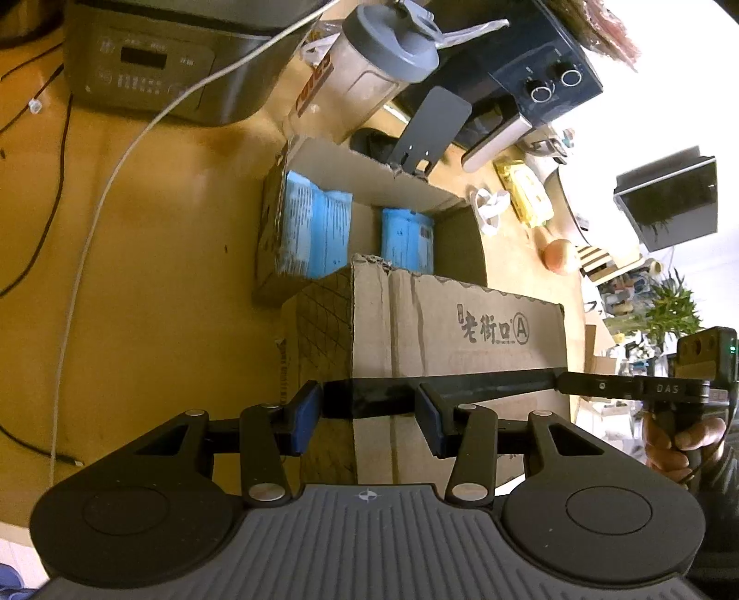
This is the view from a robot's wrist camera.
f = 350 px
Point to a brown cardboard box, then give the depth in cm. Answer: x=453, y=333, 18cm
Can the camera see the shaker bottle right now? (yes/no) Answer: Yes.
